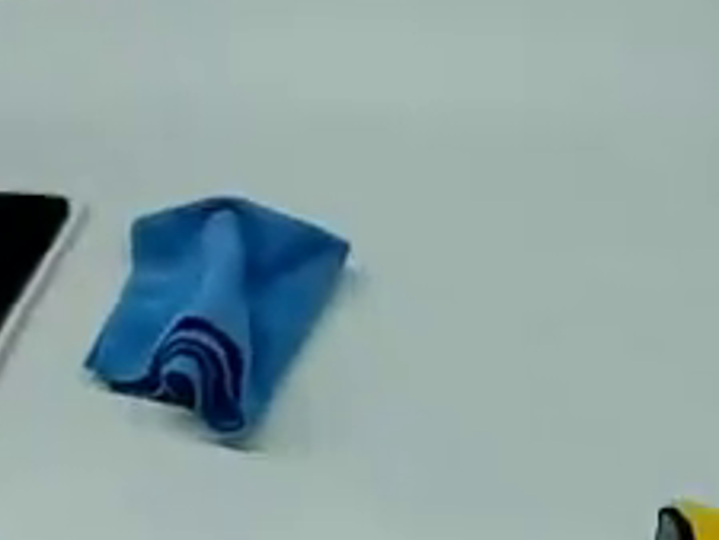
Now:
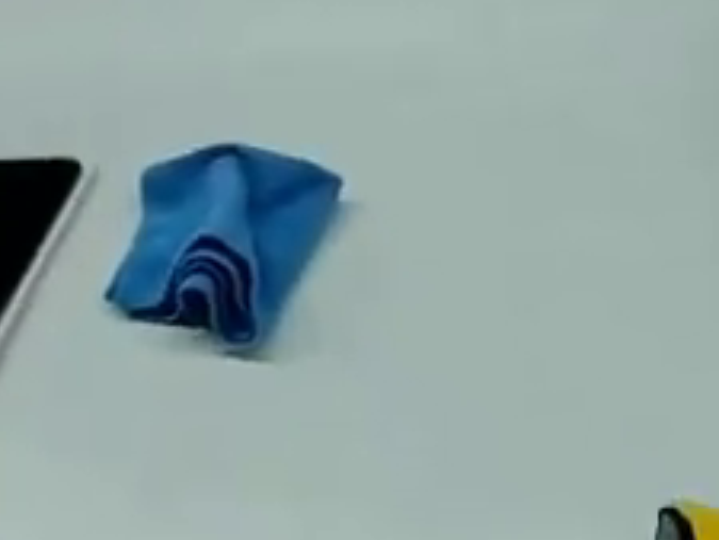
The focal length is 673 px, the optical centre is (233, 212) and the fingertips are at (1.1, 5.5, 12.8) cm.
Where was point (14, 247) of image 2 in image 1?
out of view
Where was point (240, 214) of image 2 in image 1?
[236, 282]
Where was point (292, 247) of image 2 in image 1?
[291, 321]
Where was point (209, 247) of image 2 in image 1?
[197, 329]
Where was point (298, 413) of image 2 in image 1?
[286, 513]
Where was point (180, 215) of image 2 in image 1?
[173, 276]
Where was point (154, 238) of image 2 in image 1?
[143, 299]
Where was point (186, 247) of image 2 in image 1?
[174, 325]
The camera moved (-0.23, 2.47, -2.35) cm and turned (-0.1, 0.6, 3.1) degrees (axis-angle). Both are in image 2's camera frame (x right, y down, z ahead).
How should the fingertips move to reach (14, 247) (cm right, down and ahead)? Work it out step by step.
Match in image 1: out of view, so can't triangulate
Estimated depth ≈ 30.5 cm
Right of the camera ≈ -10.3 cm
Down from the camera ≈ 1.6 cm
From the fingertips = (right, down, depth) - fingertips = (-10.3, 1.6, 30.5) - (1.1, 5.5, 12.8) = (-11.4, -3.9, 17.7) cm
Would the fingertips close on that exact spot? no
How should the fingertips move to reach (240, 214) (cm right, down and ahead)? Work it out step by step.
Match in image 1: (236, 282)
Lens distortion: small
With the camera's turn undone = (236, 282) rotated by (0.1, -0.6, -3.1) degrees = (233, 281)
Disparity in y = 281 - 214 = 67 px
Pixels from centre = 281 - 212 = 69 px
Depth = (focal length · move down - pixels from centre · move ahead) / disparity = (673 · 2.47 - 69 · (-2.35)) / 67 = (1662.31 - (-162.15)) / 67 = 1824.46 / 67 = 27.2 cm
Right of the camera = (x - centre x) · depth / focal length = (240 - 233) · 27.2 / 673 = 0.3 cm
Down from the camera = (y - centre y) · depth / focal length = (214 - 212) · 27.2 / 673 = 0.1 cm
From the fingertips = (right, down, depth) - fingertips = (0.3, 0.1, 27.2) - (1.1, 5.5, 12.8) = (-0.8, -5.4, 14.4) cm
Would the fingertips close on that exact spot? no
